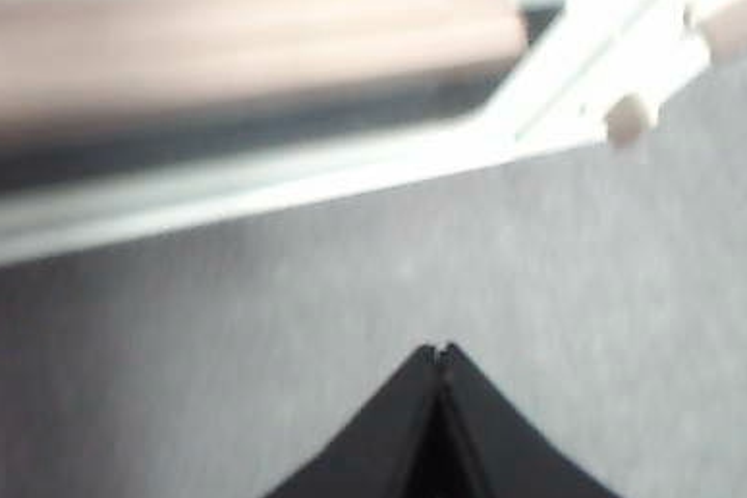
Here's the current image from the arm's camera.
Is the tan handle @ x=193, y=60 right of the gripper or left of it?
Left
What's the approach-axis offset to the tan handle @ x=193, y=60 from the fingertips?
6.8 cm
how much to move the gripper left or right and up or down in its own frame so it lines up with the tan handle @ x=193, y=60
Left: 5.1 cm / up: 3.4 cm
